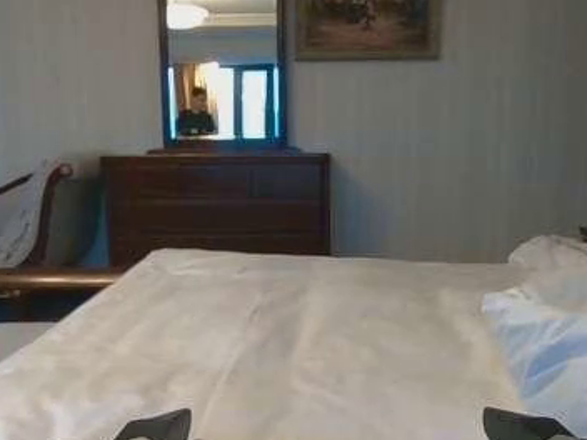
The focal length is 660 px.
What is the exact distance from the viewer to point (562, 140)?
367.4cm

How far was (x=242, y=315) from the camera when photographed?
4.012 feet

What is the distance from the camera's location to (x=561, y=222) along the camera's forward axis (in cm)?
372.6

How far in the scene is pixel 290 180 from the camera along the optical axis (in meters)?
3.288

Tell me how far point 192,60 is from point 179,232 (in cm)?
98.0

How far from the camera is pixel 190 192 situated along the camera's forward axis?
10.854 feet

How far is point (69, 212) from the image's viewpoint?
3.254m

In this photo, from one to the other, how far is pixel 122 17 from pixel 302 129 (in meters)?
1.140

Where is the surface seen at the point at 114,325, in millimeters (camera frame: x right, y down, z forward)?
(-335, 199, 1221)

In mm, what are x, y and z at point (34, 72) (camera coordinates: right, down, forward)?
(-1425, -806, 3696)

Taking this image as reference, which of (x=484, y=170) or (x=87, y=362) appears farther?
(x=484, y=170)

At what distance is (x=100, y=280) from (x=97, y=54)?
7.013ft

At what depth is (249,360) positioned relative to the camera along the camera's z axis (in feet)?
3.251

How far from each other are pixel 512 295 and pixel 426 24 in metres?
3.142

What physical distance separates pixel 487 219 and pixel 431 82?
0.830 meters

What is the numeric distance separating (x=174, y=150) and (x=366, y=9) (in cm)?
128.0

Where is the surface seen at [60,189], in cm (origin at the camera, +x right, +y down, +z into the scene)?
(-109.2, -14.1, 311.9)

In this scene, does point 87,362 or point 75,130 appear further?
point 75,130

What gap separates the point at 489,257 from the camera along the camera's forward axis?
3765 millimetres

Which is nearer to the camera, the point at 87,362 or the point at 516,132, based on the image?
the point at 87,362

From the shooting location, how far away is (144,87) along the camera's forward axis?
3.696m
